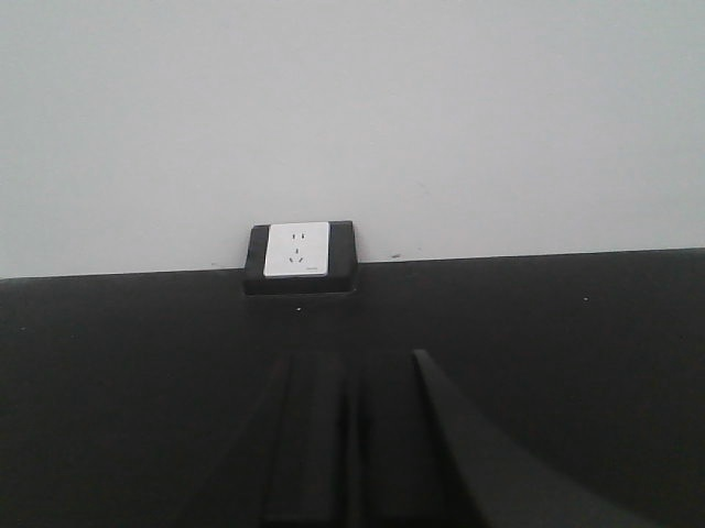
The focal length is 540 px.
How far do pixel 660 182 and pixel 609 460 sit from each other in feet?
1.362

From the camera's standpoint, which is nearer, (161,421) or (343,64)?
(161,421)

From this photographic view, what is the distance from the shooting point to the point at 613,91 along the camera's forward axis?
0.647 metres

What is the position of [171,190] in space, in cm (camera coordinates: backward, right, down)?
(-75.3, -24.9, -7.7)

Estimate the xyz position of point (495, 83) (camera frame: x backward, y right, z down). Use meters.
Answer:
(-0.656, 0.173, -0.198)

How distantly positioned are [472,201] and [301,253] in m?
0.236

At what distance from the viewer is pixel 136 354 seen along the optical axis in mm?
608

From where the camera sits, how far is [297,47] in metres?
0.662

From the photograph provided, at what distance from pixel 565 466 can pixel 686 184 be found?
0.448m

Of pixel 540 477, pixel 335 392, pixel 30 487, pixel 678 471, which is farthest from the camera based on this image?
pixel 30 487

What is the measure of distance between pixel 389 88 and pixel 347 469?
63.2 centimetres

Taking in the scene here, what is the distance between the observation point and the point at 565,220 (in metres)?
0.716

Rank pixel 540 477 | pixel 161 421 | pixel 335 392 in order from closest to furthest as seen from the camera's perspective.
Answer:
pixel 540 477 < pixel 335 392 < pixel 161 421

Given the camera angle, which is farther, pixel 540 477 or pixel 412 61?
pixel 412 61

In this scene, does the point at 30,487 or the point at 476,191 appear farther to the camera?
the point at 476,191

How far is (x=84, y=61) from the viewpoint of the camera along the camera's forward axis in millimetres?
691

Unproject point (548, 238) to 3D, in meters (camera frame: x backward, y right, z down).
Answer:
(-0.728, 0.263, -0.011)

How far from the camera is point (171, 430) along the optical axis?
0.485 meters

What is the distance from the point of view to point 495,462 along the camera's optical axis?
7.7cm

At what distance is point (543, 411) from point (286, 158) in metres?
0.440

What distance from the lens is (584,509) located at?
66 mm

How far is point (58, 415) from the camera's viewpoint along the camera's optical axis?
0.521 metres

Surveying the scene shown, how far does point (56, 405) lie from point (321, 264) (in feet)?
1.070
